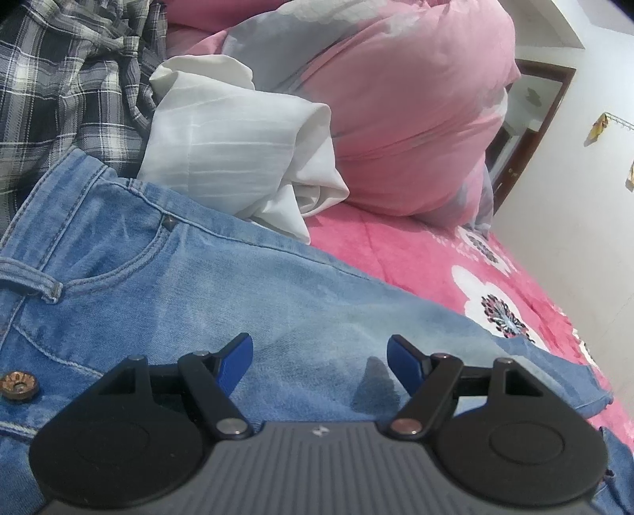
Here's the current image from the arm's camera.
Compute the depth of the white garment at pixel column 237, row 147 in camera coordinates. Report lengths in inches. Digits only.
=> 8.1
Compute the depth of the flowered pink bedspread at pixel column 432, row 261 in camera coordinates. Report lengths in inches. Digits only.
=> 16.6
Compute the depth of the spot at pixel column 440, row 395 in camera coordinates. Report lengths in inches. Digits only.
=> 2.8
